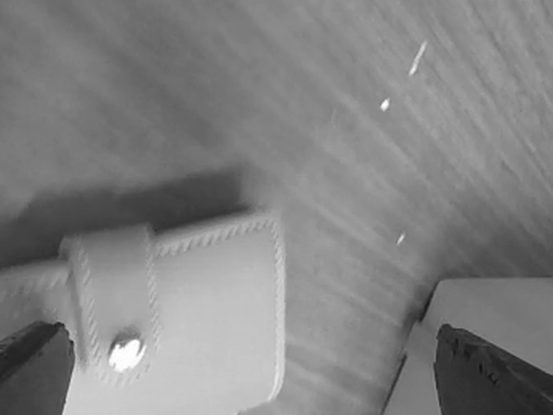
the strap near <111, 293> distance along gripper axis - 13 millimeters.
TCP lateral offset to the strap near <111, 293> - 35 millimeters to the left.
